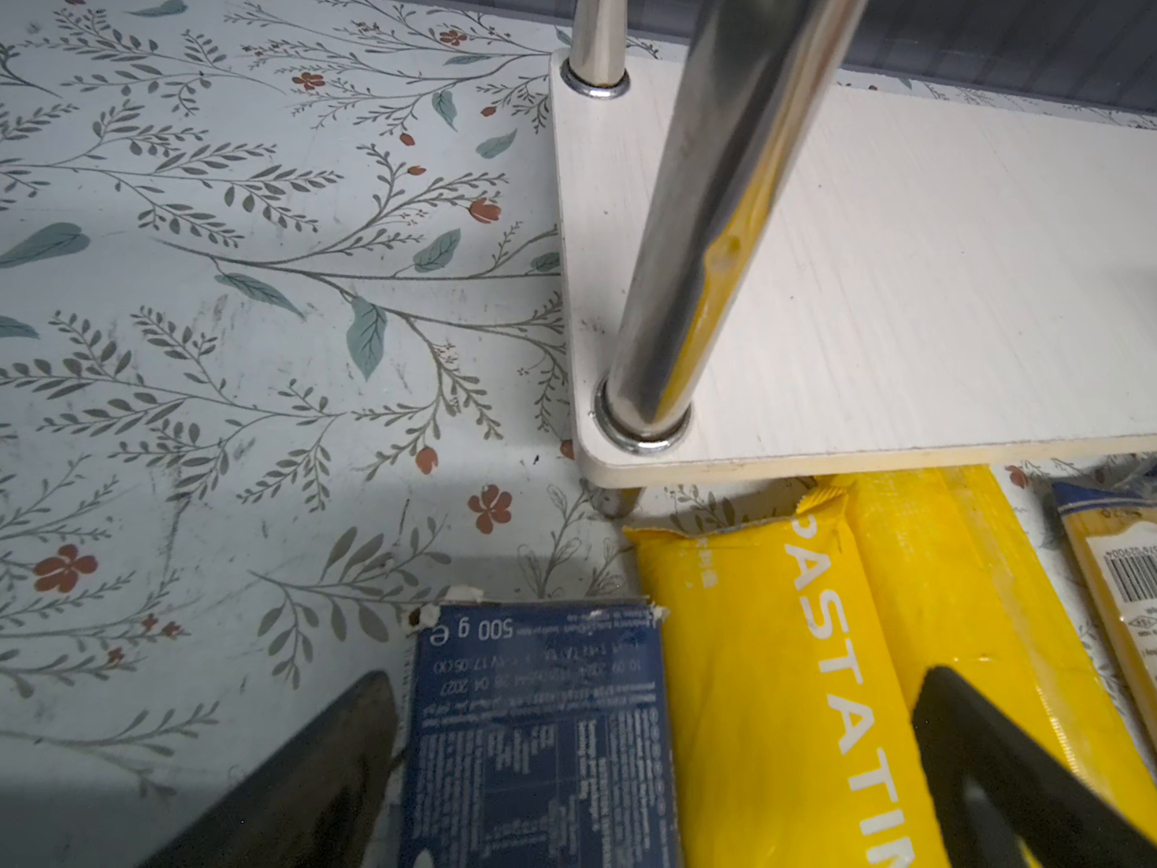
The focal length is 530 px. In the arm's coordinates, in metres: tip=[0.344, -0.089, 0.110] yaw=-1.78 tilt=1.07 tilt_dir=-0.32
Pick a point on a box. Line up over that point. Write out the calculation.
Box: pixel (536, 740)
Spot straight below the gripper: (610, 720)
Offset right in the image ≈ -0.019 m
Offset up in the image ≈ -0.005 m
Image right, in the arm's axes = (cos(yaw), sin(yaw)) = (cos(-1.78), sin(-1.78)) = (-0.208, -0.978)
Image up, in the arm's axes = (-sin(yaw), cos(yaw)) = (0.978, -0.208)
Move = offset right × image right + offset up × image up = -0.019 × (-0.208, -0.978) + (-0.005) × (0.978, -0.208) = (-0.001, 0.020) m
Target = tip + move = (0.344, -0.089) + (-0.001, 0.020) = (0.343, -0.069) m
Length of the move = √((-0.001)² + 0.020²) = 0.02002 m
Lined up before the move (within 0.02 m)? 0.02002 ≥ 0.02, so no
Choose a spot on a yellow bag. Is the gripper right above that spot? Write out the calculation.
Yellow bag: pixel (782, 701)
Spot straight below the gripper: (610, 720)
Offset right in the image ≈ 0.055 m
Offset up in the image ≈ 0.006 m
Image right, in the arm's axes = (cos(yaw), sin(yaw)) = (cos(-1.78), sin(-1.78)) = (-0.208, -0.978)
Image up, in the arm's axes = (-sin(yaw), cos(yaw)) = (0.978, -0.208)
Move = offset right × image right + offset up × image up = 0.055 × (-0.208, -0.978) + 0.006 × (0.978, -0.208) = (-0.006, -0.055) m
Target = tip + move = (0.344, -0.089) + (-0.006, -0.055) = (0.338, -0.144) m
Length of the move = √((-0.006)² + (-0.055)²) = 0.055 m
Lined up (within 0.02 m)? 0.055 ≥ 0.02, so no
